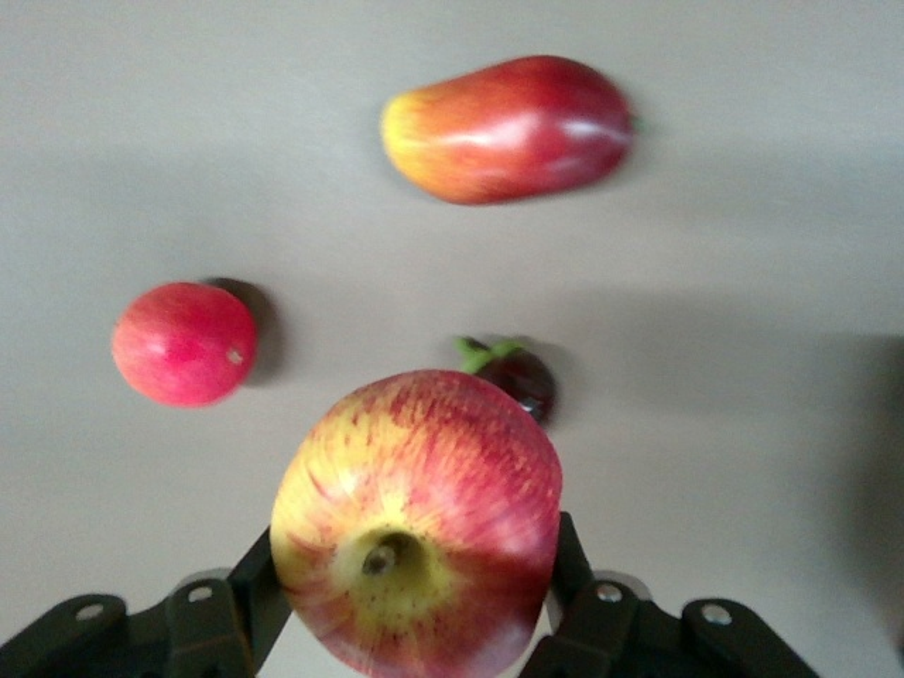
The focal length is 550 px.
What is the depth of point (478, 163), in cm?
25.2
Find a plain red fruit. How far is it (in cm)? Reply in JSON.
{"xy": [187, 338], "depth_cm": 30.3}
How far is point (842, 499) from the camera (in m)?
0.328
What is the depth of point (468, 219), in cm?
31.6
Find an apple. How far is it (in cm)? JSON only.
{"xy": [415, 521], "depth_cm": 11.9}
